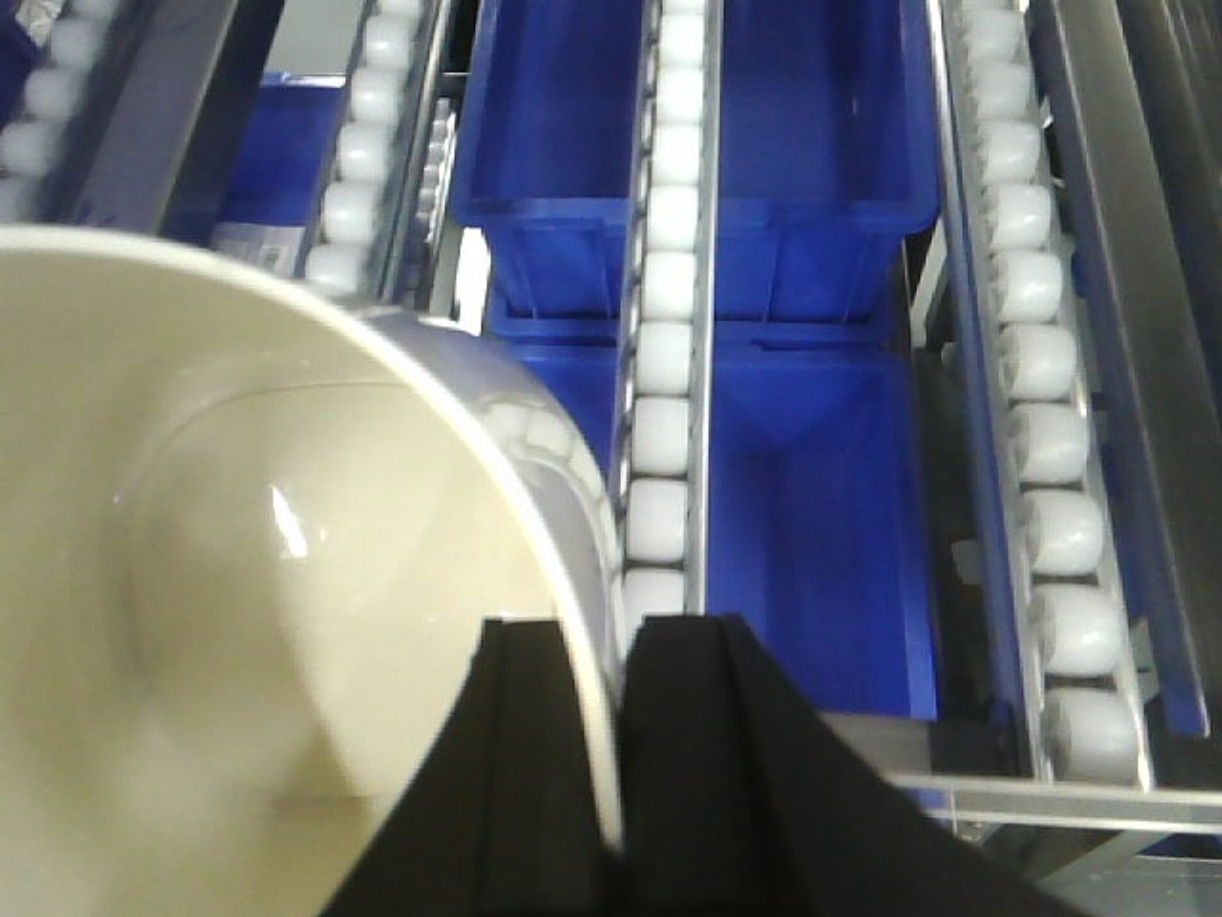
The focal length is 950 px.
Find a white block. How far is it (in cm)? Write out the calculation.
Location: (1062, 520)
Opposite edges: (1063, 490), (1063, 575)
Apparent span = 575 − 490 = 85 px
True span ≈ 3.1 cm
Depth = focal length × true span ÷ apparent span = 950 × 3.1 ÷ 85 = 34.6 cm
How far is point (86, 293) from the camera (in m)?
0.121
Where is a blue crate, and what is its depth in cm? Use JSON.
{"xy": [829, 125], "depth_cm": 87.7}
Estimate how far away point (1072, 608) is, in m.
0.336
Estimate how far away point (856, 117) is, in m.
0.875
